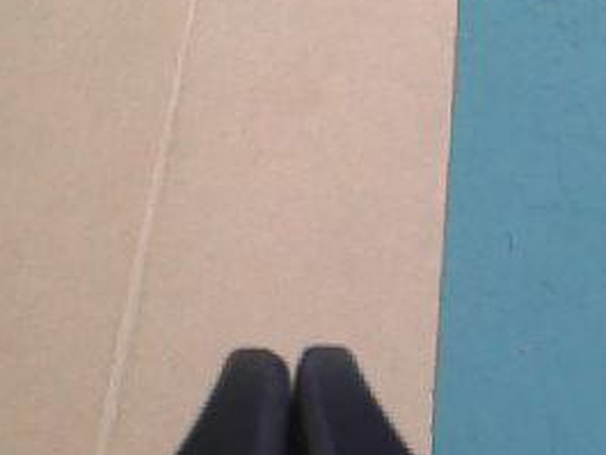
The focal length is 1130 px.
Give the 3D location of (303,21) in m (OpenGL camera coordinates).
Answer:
(0.000, 0.078, -0.422)

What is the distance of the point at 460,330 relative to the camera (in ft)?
1.22

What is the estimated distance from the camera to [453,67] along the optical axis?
415 mm

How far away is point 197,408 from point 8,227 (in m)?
0.09

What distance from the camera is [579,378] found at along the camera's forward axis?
1.206ft

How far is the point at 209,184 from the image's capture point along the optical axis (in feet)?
1.28

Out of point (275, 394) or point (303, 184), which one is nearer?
point (275, 394)

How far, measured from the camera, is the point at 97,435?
0.35 meters

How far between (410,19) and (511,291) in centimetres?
11.3

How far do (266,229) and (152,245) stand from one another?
39mm

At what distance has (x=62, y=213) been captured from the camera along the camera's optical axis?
0.38 m

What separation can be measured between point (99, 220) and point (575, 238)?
0.529 feet

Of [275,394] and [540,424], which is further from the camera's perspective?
[540,424]

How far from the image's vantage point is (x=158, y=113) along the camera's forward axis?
40.2 centimetres

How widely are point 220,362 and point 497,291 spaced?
9.4 cm

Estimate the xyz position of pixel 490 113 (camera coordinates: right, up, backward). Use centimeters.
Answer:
(6.8, 4.1, -40.8)

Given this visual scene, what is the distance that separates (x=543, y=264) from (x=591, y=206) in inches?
1.12

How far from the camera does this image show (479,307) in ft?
1.23

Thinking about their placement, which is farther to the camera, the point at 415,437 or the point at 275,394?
the point at 415,437

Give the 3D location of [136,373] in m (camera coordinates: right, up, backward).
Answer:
(-0.053, -0.046, -0.361)

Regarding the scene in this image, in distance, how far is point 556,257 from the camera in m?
0.39
